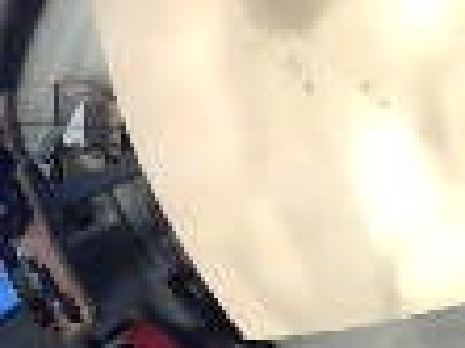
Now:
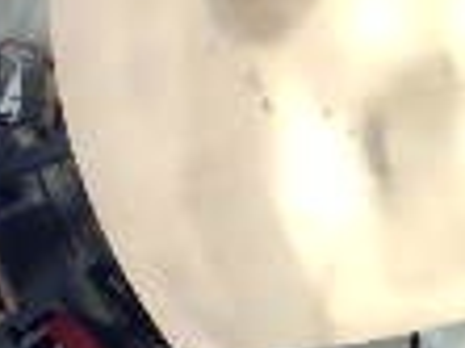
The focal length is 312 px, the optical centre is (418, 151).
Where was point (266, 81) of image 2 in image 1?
[305, 67]
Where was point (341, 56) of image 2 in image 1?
[373, 32]
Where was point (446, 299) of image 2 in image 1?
out of view
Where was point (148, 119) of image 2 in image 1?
[204, 119]
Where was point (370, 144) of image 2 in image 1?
[412, 113]
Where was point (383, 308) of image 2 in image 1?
[442, 278]
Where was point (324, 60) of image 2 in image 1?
[358, 39]
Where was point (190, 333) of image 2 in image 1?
[258, 316]
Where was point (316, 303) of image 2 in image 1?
[376, 278]
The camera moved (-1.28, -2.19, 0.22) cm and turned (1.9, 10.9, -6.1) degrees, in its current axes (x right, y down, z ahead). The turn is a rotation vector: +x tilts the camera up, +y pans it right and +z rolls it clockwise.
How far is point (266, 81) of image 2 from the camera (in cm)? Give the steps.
In image 1: (305, 67)
Lens distortion: too large to triangulate
Estimated depth ≈ 25.2 cm
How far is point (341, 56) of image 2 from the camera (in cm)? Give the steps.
In image 1: (373, 32)
Lens distortion: too large to triangulate
Estimated depth ≈ 24.9 cm
